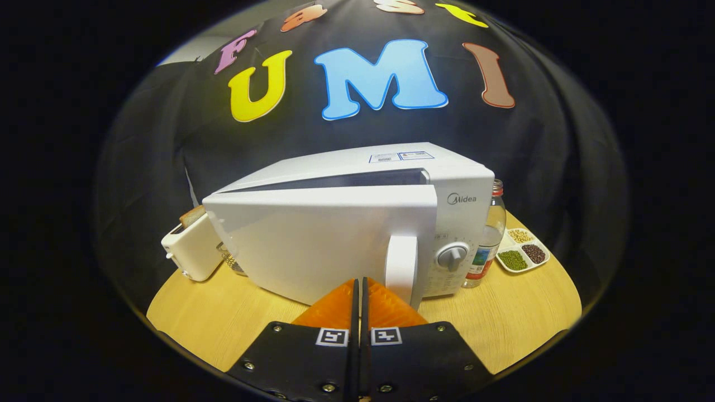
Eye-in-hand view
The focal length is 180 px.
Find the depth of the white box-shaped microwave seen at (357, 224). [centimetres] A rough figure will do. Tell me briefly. The camera sees the white box-shaped microwave seen at (357, 224) at a depth of 13 centimetres.
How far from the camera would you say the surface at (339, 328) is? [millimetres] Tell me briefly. The distance from the camera to the surface at (339, 328) is 73 millimetres.
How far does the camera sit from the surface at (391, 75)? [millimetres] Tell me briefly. The z-distance from the camera to the surface at (391, 75) is 358 millimetres.
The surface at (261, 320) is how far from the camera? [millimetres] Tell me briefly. From the viewpoint of this photo, the surface at (261, 320) is 232 millimetres away.
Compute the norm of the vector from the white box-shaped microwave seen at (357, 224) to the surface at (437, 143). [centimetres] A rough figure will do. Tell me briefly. The white box-shaped microwave seen at (357, 224) and the surface at (437, 143) are 43 centimetres apart.
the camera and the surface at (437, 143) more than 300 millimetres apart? yes
